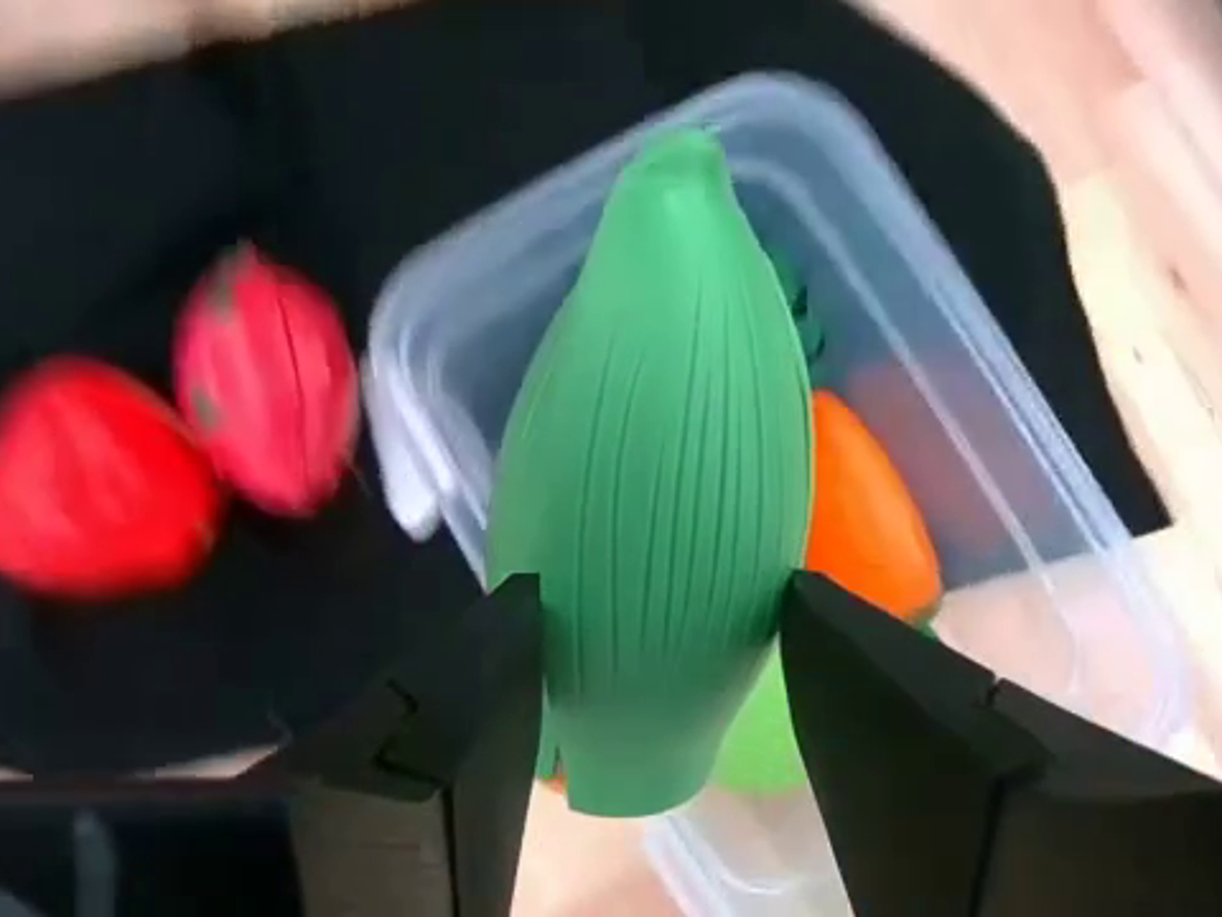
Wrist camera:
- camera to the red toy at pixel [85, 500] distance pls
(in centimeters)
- Close to 20.7 cm.
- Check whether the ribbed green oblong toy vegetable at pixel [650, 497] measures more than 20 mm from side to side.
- yes
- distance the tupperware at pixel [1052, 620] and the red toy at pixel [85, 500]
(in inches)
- approx 11.2 in
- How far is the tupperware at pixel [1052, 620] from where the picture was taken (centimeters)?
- It's about 26.3 cm away.
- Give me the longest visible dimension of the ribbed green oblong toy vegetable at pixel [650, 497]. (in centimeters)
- It measures roughly 9.1 cm.
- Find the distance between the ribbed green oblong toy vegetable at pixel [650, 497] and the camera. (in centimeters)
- I'd say 9.4 cm.
